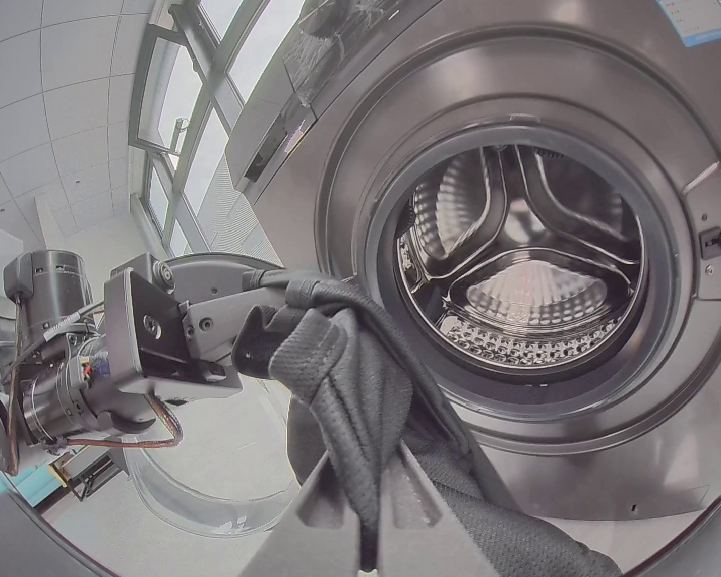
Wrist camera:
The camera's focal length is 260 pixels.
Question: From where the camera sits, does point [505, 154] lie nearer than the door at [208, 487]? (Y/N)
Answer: N

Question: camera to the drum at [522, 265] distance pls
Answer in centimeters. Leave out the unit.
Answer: 46.2

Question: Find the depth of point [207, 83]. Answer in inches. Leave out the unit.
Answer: 48.8

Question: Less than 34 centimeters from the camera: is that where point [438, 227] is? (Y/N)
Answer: N

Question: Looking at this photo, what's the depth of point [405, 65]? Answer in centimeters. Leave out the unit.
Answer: 17.7

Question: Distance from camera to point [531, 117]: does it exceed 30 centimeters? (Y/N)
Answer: N

